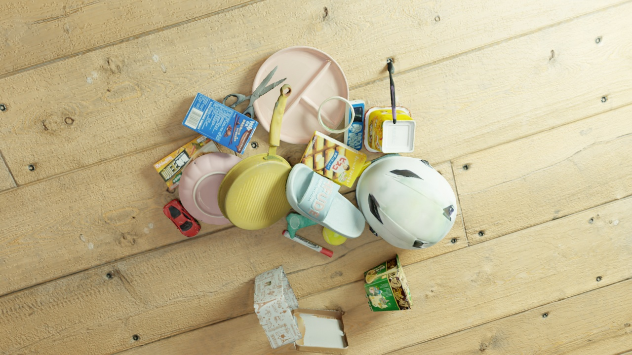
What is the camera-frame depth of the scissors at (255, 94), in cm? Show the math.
Edge pixels: (222, 103), (286, 78)
Physical size across the view ≈ 15.8 cm
Size in pixels = √((286 − 222)² + (103 − 78)²) = 69 px
Focal length ≈ 450 px
Distance from the camera = focal length × physical size ÷ size in pixels = 450 × 15.8 ÷ 69 = 103.0 cm
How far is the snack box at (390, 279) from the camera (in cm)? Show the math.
Edge pixels: (395, 255), (410, 308)
Physical size across the view ≈ 14.4 cm
Size in pixels = √((410 − 395)² + (308 − 255)²) = 55 px
Distance from the camera = focal length × physical size ÷ size in pixels = 450 × 14.4 ÷ 55 = 117.8 cm
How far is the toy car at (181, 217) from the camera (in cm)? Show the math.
Edge pixels: (167, 202), (196, 235)
Physical size across the view ≈ 10.7 cm
Size in pixels = √((196 − 167)² + (235 − 202)²) = 44 px
Distance from the camera = focal length × physical size ÷ size in pixels = 450 × 10.7 ÷ 44 = 109.4 cm
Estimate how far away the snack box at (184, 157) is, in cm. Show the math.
Edge pixels: (161, 177), (215, 143)
Physical size across the view ≈ 15.4 cm
Size in pixels = √((215 − 161)² + (177 − 143)²) = 64 px
Distance from the camera = focal length × physical size ÷ size in pixels = 450 × 15.4 ÷ 64 = 108.3 cm
